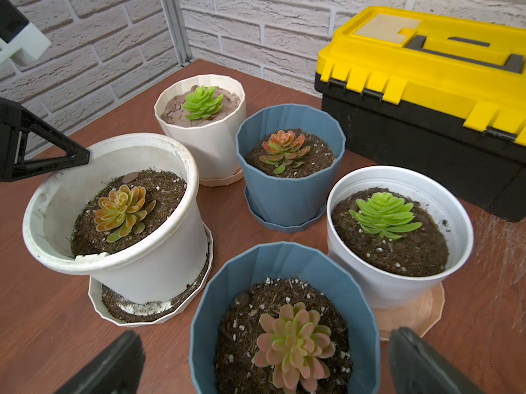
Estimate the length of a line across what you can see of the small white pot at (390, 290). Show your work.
Real size ≈ 13.1 cm
Edge pixels: (348, 174), (439, 282)
Size in the image = sqrt((439 - 348)^2 + (282 - 174)^2) = 141 px
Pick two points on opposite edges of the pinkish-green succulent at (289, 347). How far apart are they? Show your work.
Real size ≈ 6.3 cm
Edge pixels: (256, 342), (333, 354)
Size in the image = sqrt((333 - 256)^2 + (354 - 342)^2) = 78 px
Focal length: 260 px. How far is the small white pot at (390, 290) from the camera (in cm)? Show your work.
Depth = focal length * real size / size in the image = 260 * 13.1 / 141 = 24.2 cm
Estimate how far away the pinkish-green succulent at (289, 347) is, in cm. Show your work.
Depth = focal length * real size / size in the image = 260 * 6.3 / 78 = 21.0 cm
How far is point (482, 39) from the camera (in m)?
0.342
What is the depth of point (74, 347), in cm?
30.8
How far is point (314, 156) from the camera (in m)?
0.350
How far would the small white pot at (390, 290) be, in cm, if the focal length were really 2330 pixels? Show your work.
Depth = focal length * real size / size in the image = 2330 * 13.1 / 141 = 216.5 cm
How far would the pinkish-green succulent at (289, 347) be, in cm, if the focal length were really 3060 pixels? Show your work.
Depth = focal length * real size / size in the image = 3060 * 6.3 / 78 = 247.2 cm
